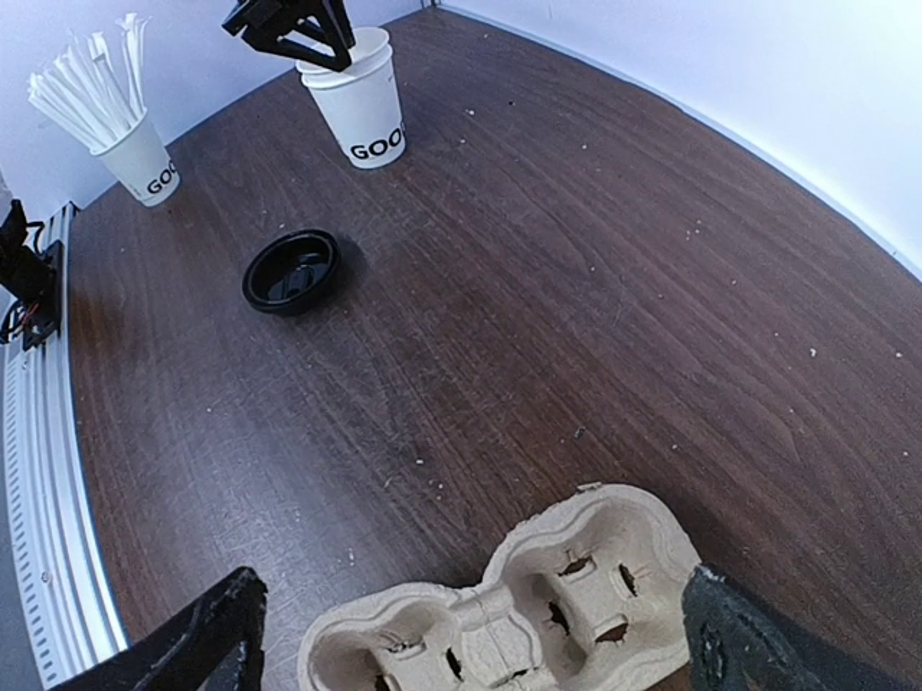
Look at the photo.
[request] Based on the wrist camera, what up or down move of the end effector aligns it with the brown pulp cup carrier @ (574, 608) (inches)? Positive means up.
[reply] -5.8
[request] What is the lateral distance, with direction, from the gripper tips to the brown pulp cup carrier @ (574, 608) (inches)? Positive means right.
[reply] 2.3
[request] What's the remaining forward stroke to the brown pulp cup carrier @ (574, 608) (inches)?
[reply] 3.9
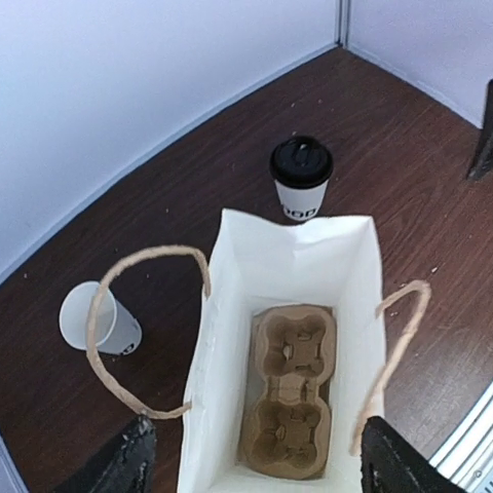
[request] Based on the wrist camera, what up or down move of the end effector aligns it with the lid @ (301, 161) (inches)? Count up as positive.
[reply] 0.7
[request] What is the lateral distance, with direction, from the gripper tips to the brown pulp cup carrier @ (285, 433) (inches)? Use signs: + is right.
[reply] 1.4
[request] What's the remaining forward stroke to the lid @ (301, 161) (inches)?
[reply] 15.8
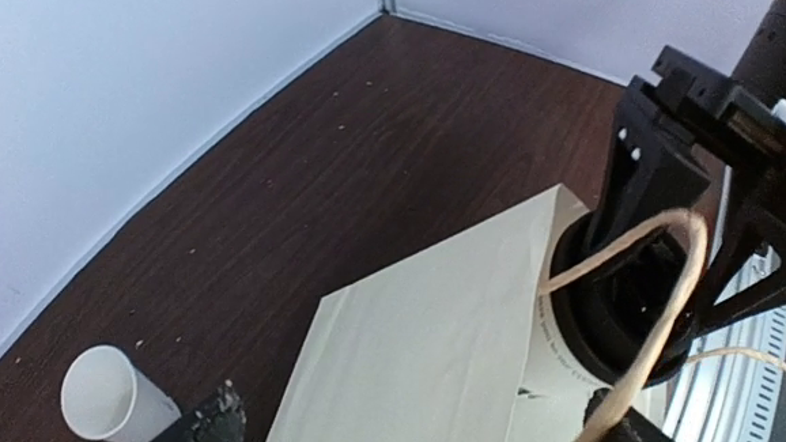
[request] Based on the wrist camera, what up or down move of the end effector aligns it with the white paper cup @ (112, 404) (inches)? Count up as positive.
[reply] -10.4
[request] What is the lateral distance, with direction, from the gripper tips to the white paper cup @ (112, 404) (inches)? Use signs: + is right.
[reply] -11.8
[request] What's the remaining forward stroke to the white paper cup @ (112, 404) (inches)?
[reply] 6.5
